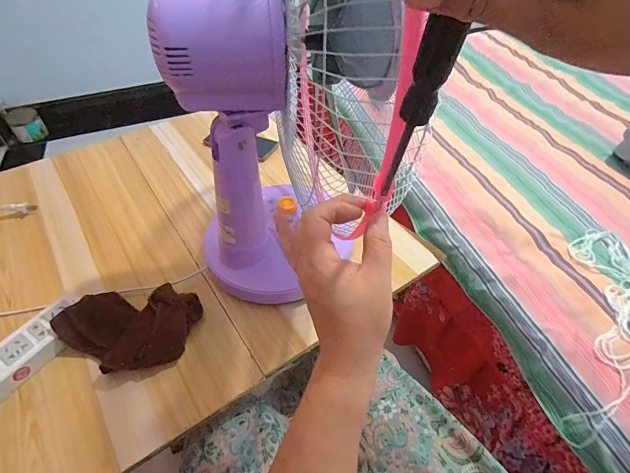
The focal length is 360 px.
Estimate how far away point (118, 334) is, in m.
0.454
